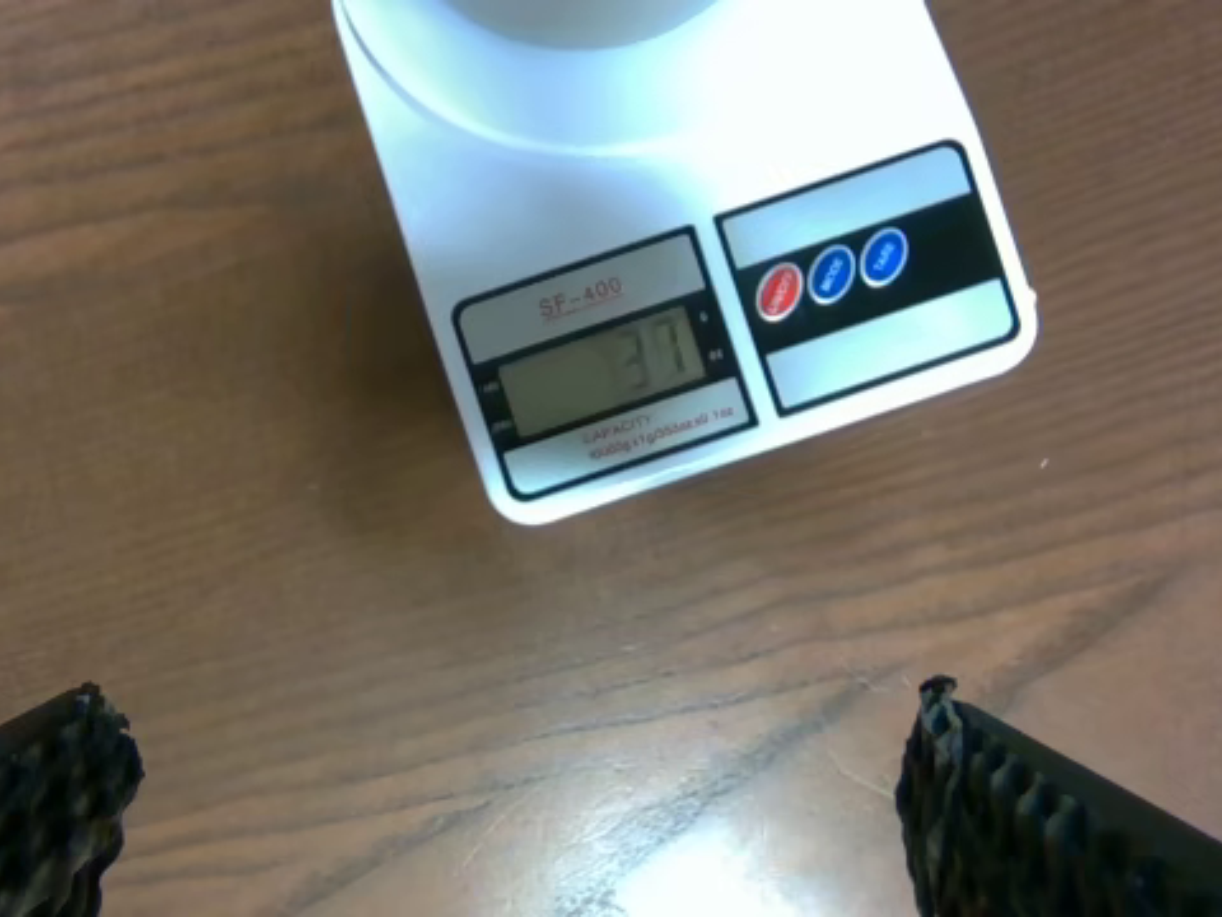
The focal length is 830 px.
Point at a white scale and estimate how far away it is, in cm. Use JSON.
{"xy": [709, 233], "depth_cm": 21.7}
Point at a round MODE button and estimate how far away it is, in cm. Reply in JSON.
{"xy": [884, 258], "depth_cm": 21.5}
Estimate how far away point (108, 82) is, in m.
0.256
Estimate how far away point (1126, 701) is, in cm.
21.8
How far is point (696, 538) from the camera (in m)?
0.230
